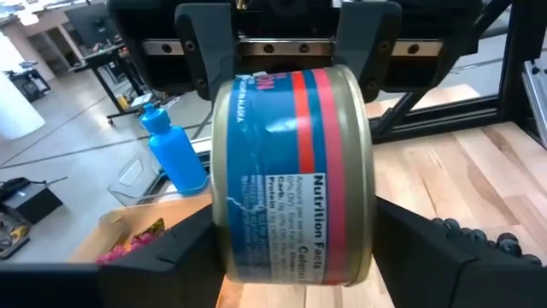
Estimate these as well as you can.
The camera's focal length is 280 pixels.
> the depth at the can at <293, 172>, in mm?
76mm
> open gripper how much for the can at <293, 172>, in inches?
1.8in
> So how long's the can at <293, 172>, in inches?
2.7in
